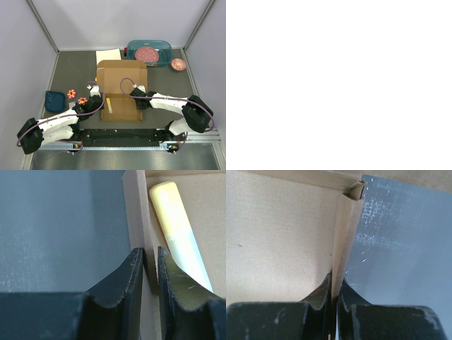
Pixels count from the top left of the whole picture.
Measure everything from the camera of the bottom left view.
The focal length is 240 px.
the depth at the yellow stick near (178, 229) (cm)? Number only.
19.1

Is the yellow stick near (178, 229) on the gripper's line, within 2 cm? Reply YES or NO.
NO.

